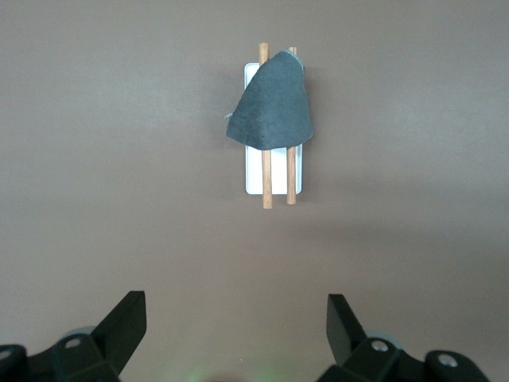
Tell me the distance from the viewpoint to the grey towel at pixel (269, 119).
About 44.5 cm.
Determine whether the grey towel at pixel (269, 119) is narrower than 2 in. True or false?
False.
